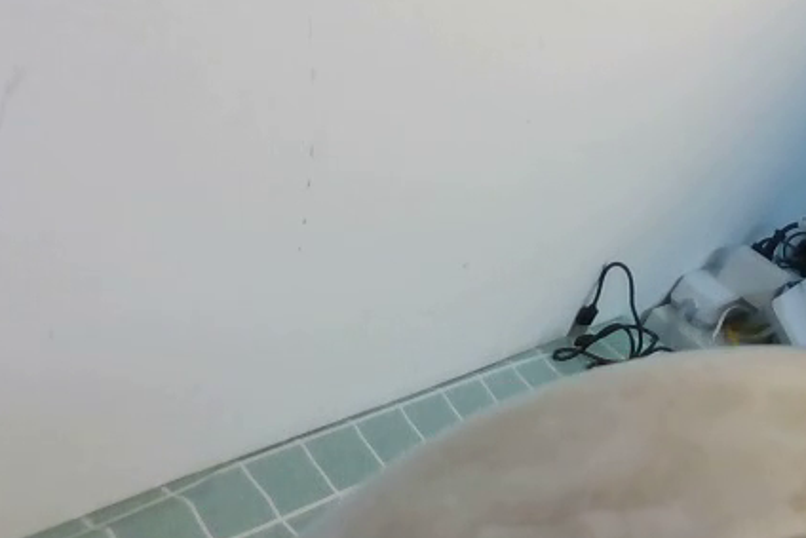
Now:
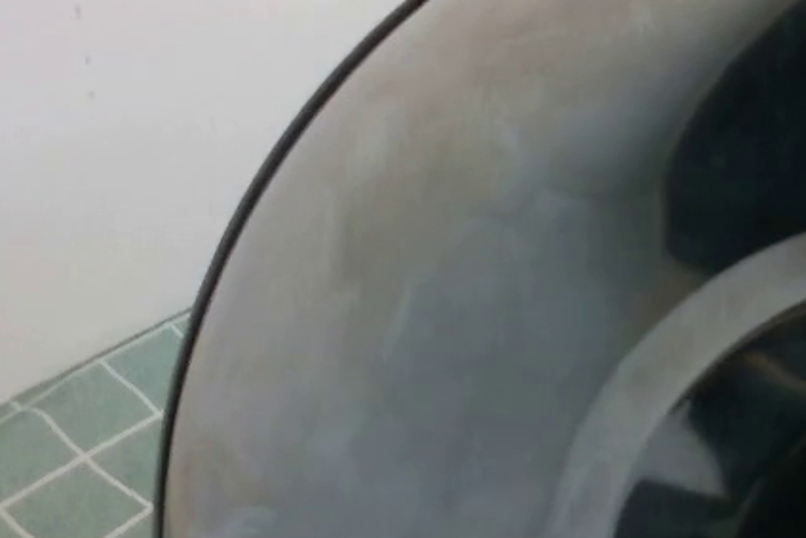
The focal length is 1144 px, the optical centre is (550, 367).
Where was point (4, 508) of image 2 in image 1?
out of view
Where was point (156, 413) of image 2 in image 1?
[279, 518]
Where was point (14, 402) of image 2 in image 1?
[166, 488]
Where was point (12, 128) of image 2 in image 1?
[235, 267]
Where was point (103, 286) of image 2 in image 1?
[260, 401]
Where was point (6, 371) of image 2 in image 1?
[168, 462]
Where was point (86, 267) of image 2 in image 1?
[252, 383]
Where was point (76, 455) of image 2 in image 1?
out of view
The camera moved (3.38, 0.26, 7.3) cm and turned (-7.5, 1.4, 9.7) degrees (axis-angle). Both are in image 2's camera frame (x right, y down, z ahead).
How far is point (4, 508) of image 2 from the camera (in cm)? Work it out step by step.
Same point in image 1: out of view, so can't triangulate
Depth by eye ≈ 46.3 cm
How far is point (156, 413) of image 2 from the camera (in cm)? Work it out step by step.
Same point in image 1: (279, 518)
Lens distortion: small
With the camera's turn undone = (279, 518) rotated by (7.5, -1.4, -9.7) degrees = (269, 414)
Parallax in x = 269 - 156 = 113 px
Pixels from centre = 269 - 550 = -281 px
Depth = (focal length * move right - pixels from centre * move ahead) / parallax = (1144 * 3.38 - (-281) * 7.3) / 113 = (3866.72 - (-2051.3)) / 113 = 5918.02 / 113 = 52.4 cm
